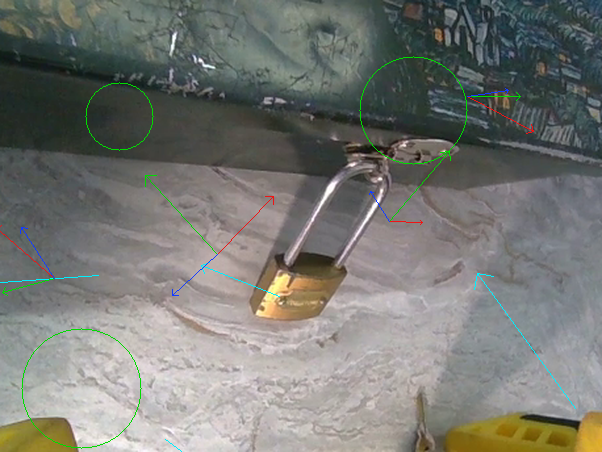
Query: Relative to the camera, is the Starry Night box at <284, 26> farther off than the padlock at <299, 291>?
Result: no
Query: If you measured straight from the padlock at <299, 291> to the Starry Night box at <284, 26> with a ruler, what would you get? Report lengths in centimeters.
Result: Measured in 3D, the distance from the padlock at <299, 291> to the Starry Night box at <284, 26> is 10.0 cm.
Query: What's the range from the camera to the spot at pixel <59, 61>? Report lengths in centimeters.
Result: Relative to the camera, the spot at pixel <59, 61> sits at a depth of 8.9 cm.
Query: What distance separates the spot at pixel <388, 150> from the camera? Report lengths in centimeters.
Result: From where the picture was taken, the spot at pixel <388, 150> is about 15.0 cm away.
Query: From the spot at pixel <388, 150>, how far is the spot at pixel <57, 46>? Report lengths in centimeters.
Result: Going straight from the spot at pixel <388, 150> to the spot at pixel <57, 46> covers 9.1 cm.
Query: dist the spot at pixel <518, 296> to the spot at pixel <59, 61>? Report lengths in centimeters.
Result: The actual distance between the spot at pixel <518, 296> and the spot at pixel <59, 61> is close to 27.3 cm.
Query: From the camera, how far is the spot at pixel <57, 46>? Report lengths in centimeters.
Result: The spot at pixel <57, 46> has a depth from the camera of 8.8 cm.
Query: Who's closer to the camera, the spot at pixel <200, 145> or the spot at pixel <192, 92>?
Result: Between the spot at pixel <192, 92> and the spot at pixel <200, 145>, the nearer to the camera turns out to be the spot at pixel <192, 92>.
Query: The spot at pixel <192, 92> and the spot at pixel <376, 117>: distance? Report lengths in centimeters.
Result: distance from the spot at pixel <192, 92> to the spot at pixel <376, 117> is roughly 4.7 cm
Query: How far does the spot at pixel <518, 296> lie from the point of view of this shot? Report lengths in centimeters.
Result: From where the picture was taken, the spot at pixel <518, 296> is about 29.4 cm away.
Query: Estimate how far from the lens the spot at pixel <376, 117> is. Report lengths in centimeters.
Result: The depth of the spot at pixel <376, 117> is 12.7 cm.
